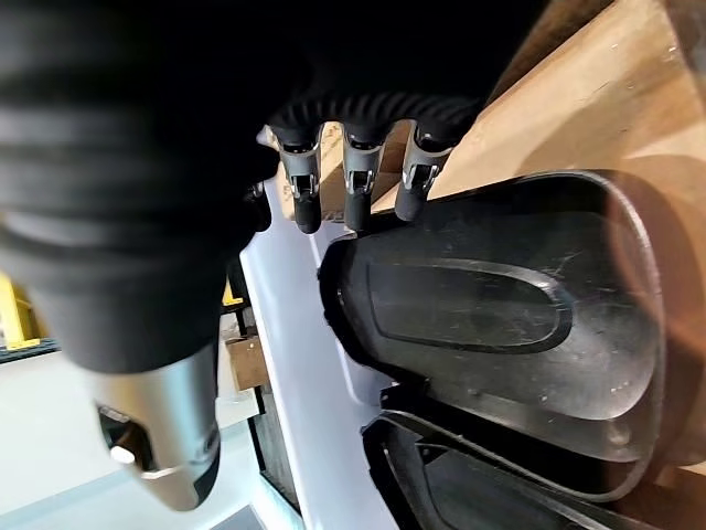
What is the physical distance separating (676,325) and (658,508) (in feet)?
0.210

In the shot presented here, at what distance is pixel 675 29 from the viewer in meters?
0.097

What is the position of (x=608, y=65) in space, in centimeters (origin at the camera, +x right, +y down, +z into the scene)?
(9.0, -7.2, 11.4)

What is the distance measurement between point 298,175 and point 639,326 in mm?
128

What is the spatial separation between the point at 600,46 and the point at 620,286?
3.14 inches

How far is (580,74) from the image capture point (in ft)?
0.399

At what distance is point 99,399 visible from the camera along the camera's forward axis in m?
0.061

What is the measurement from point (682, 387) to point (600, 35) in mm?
116

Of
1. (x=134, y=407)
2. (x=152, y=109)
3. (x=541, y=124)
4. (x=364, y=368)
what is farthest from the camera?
(x=364, y=368)

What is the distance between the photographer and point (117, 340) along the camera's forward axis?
0.056 meters

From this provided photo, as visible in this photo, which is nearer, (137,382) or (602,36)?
(137,382)

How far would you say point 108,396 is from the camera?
0.198 ft

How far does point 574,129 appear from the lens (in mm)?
127

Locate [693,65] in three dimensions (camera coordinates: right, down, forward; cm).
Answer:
(10.2, -6.2, 9.6)

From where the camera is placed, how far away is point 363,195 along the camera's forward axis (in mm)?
143

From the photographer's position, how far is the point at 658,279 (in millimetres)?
107

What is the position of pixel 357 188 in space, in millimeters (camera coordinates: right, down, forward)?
(9, -38, 139)

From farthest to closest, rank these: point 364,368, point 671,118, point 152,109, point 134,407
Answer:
point 364,368 → point 671,118 → point 134,407 → point 152,109

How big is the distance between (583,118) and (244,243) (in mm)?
131

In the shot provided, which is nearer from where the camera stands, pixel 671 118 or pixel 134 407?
pixel 134 407

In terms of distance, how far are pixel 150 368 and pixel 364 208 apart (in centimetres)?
11.2

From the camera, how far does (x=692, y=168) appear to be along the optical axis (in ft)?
0.326

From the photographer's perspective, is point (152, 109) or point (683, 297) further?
point (683, 297)
